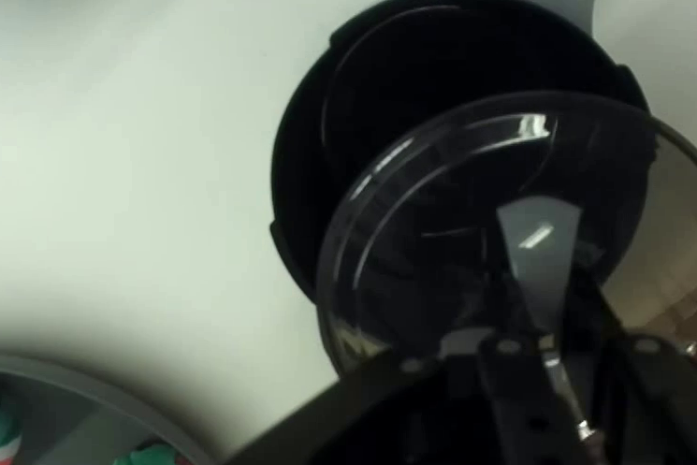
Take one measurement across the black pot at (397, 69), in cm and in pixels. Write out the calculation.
Real size ≈ 9.7 cm
Edges: (271, 191), (571, 23)
Size in the image = sqrt((571 - 271)^2 + (191 - 23)^2) = 344 px
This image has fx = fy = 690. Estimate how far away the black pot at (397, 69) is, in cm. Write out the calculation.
Distance from the camera = focal length * real size / size in the image = 690 * 9.7 / 344 = 19.5 cm
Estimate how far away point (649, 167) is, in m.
0.17
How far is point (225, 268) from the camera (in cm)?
30.1
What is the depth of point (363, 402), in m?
0.11
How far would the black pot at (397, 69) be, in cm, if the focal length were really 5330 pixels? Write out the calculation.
Distance from the camera = focal length * real size / size in the image = 5330 * 9.7 / 344 = 150.3 cm
